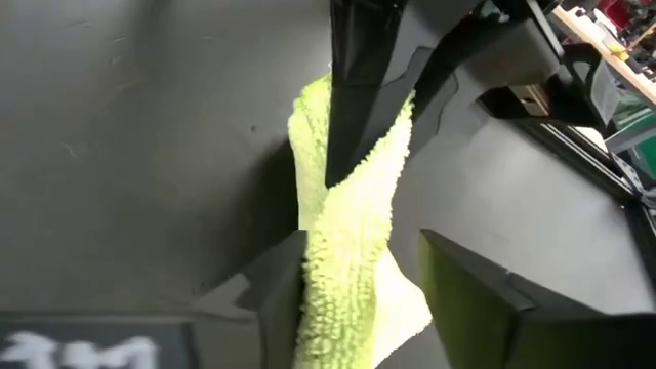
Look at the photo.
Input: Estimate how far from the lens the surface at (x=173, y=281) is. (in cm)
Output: 15.0 centimeters
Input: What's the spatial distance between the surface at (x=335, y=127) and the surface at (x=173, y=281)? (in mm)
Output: 103 millimeters
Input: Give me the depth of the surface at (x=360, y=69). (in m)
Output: 0.106 meters
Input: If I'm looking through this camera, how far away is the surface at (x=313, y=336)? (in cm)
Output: 8.4 centimeters
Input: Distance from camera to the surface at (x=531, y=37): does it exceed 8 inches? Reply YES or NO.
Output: NO
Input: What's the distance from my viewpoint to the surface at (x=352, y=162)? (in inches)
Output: 4.1 inches
